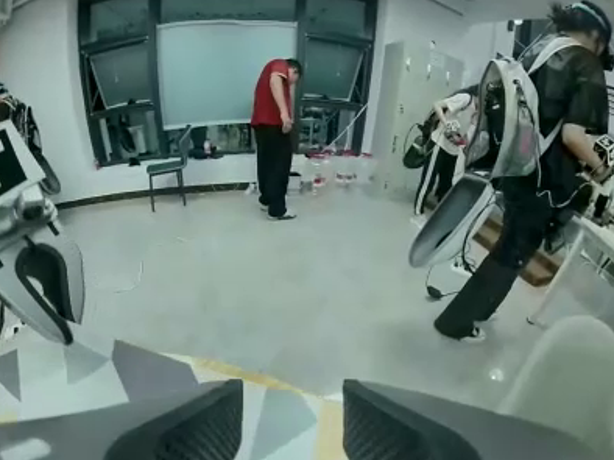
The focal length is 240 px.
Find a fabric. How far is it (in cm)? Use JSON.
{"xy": [271, 141], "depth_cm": 166.1}
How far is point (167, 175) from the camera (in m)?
2.483
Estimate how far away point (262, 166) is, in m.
1.851
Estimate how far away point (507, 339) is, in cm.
106.3
